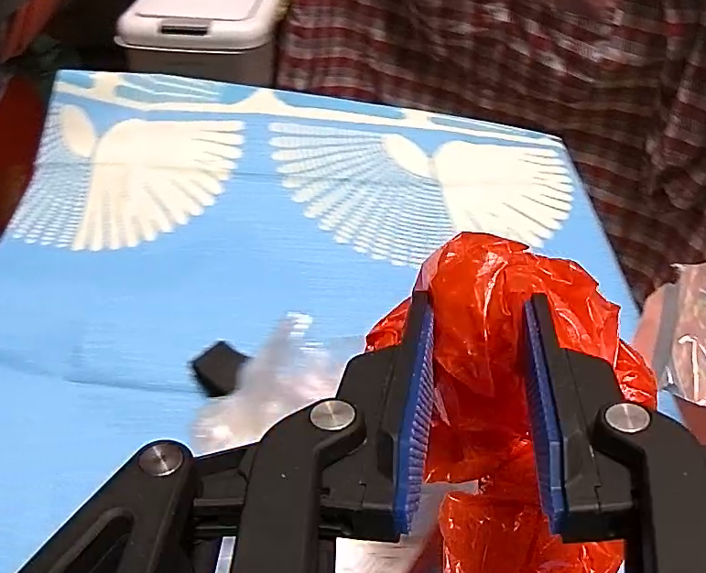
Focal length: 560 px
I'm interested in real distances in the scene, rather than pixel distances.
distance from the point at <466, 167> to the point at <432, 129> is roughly 2.0 in
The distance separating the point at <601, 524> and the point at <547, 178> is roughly 18.0 in.
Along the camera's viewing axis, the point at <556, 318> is 4.4 in out.
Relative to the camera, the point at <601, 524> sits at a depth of 2.6 in.
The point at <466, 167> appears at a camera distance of 18.8 in.
